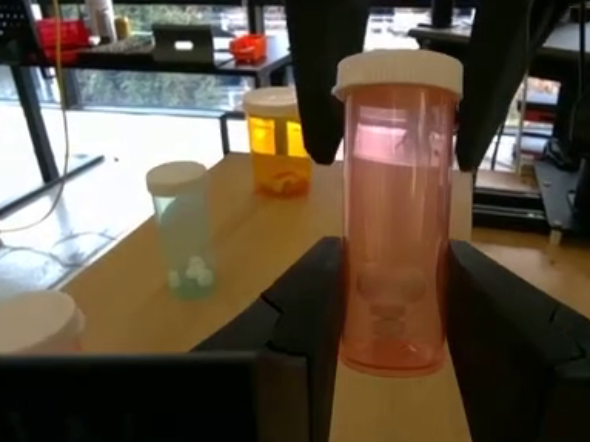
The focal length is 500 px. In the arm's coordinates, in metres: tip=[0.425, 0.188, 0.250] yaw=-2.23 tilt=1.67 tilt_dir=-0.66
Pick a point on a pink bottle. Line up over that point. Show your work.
Pink bottle: pixel (398, 90)
Where the gripper would land: (399, 263)
Offset right in the image ≈ 0.000 m
Offset up in the image ≈ 0.004 m
Image right, in the arm's axes = (cos(yaw), sin(yaw)) = (cos(-2.23), sin(-2.23)) = (-0.612, -0.790)
Image up, in the arm's axes = (-sin(yaw), cos(yaw)) = (0.790, -0.612)
Move = offset right × image right + offset up × image up = 0.000 × (-0.612, -0.790) + 0.004 × (0.790, -0.612) = (0.003, -0.002) m
Target = tip + move = (0.425, 0.188) + (0.003, -0.002) = (0.428, 0.186) m
Length of the move = √(0.003² + (-0.002)²) = 0.004 m
Lined up already (within 0.02 m)? 0.004 < 0.02, so yes
